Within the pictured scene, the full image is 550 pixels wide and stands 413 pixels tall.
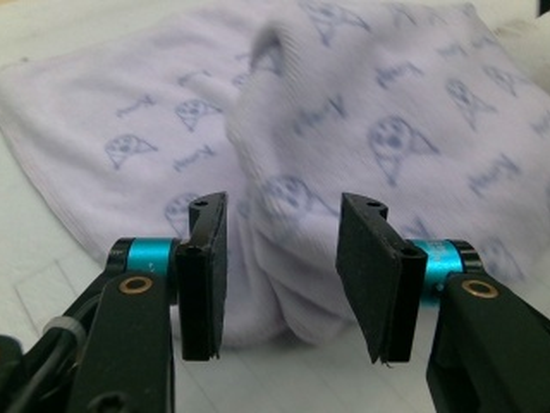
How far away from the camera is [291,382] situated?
150 millimetres

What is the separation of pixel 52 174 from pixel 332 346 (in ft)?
0.560

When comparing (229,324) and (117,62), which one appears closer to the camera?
(229,324)

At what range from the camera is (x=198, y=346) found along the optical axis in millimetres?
78

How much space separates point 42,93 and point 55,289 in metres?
0.147

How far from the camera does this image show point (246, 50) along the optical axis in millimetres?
292

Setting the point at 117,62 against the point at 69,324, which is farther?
the point at 117,62

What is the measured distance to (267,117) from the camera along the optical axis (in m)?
0.121

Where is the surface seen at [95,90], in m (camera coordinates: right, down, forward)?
(-0.122, -0.079, 0.245)

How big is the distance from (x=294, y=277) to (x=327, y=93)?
66 millimetres

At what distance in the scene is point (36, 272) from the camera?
6.42 inches

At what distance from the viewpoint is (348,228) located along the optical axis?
3.86 inches

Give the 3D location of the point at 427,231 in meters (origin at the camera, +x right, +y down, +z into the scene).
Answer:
(0.051, 0.008, 0.129)

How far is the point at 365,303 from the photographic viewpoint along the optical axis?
0.088 meters

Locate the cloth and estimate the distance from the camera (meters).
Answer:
(401, 112), 0.149 meters

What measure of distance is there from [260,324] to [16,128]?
0.189 m

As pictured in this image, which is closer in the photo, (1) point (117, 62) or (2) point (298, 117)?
(2) point (298, 117)

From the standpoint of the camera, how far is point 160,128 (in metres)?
0.230
